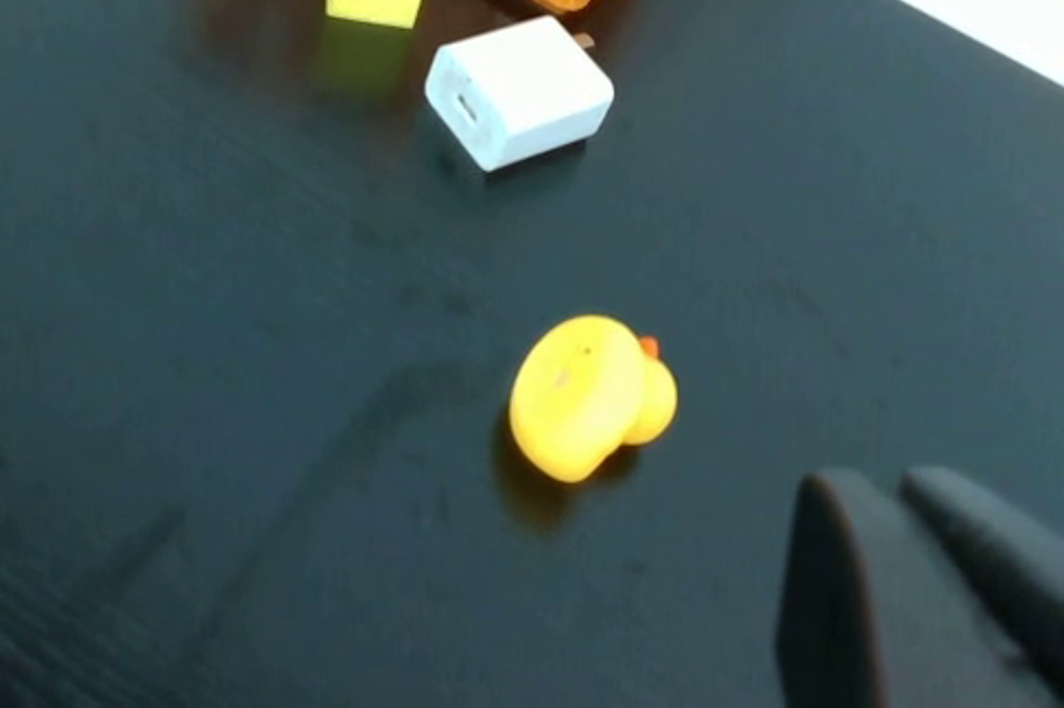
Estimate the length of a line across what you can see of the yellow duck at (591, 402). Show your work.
Actual size ~ 4.1 cm
Edge pixels: (550, 332), (617, 447)
Size in the image = sqrt((617 - 550)**2 + (447 - 332)**2) = 133 px
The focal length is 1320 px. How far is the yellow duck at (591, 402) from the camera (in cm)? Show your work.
Distance from the camera = focal length * actual size / size in the image = 1320 * 4.1 / 133 = 40.7 cm
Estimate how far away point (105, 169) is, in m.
0.44
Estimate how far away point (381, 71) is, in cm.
50.0
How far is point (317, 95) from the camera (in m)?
0.48
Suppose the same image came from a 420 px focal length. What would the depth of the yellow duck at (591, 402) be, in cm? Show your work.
Distance from the camera = focal length * actual size / size in the image = 420 * 4.1 / 133 = 12.9 cm
